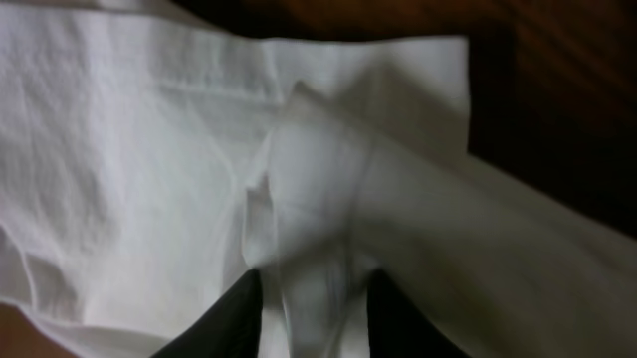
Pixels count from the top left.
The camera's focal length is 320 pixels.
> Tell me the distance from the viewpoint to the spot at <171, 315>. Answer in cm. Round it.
13 centimetres
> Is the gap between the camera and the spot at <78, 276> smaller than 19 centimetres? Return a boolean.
true
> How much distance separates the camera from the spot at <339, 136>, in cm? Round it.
9 centimetres
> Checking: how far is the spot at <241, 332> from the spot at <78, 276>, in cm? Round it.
11 centimetres
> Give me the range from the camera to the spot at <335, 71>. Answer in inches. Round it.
4 inches
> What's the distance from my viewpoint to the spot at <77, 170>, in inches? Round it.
5 inches
